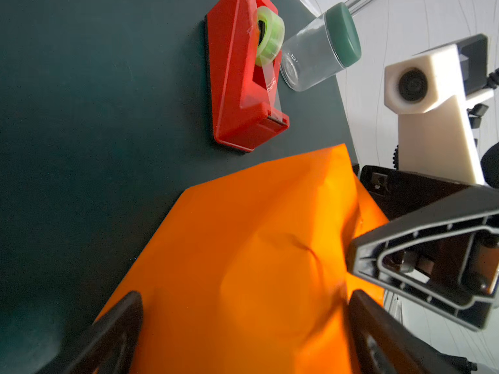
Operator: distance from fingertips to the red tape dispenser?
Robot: 0.227 metres
